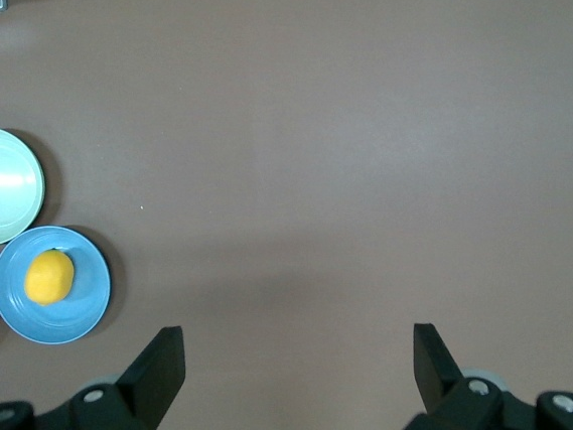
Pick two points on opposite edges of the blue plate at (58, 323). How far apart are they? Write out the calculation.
Actual span ≈ 19.7 cm
Edge pixels: (55, 227), (55, 343)
Span in pixels = 343 - 227 = 116 px
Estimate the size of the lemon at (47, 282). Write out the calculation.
Actual span ≈ 8.6 cm
Edge pixels: (40, 304), (58, 251)
Span in pixels = √((58 - 40)² + (304 - 251)²) = 56 px
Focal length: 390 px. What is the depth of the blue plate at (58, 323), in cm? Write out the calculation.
Depth = focal length · actual span / span in pixels = 390 · 19.7 / 116 = 66.2 cm
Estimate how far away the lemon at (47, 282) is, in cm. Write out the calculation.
Depth = focal length · actual span / span in pixels = 390 · 8.6 / 56 = 59.9 cm
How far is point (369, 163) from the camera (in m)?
0.641
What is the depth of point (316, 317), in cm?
65.1
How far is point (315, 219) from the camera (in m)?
0.647
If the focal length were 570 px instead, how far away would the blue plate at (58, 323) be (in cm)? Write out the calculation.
Depth = focal length · actual span / span in pixels = 570 · 19.7 / 116 = 96.8 cm
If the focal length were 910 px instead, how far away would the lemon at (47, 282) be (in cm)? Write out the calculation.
Depth = focal length · actual span / span in pixels = 910 · 8.6 / 56 = 139.8 cm
